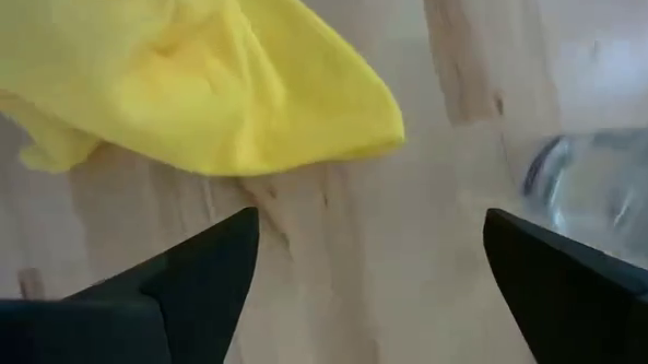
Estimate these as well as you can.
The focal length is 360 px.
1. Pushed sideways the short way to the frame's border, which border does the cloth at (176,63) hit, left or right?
left
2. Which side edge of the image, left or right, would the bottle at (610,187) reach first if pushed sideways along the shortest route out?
right
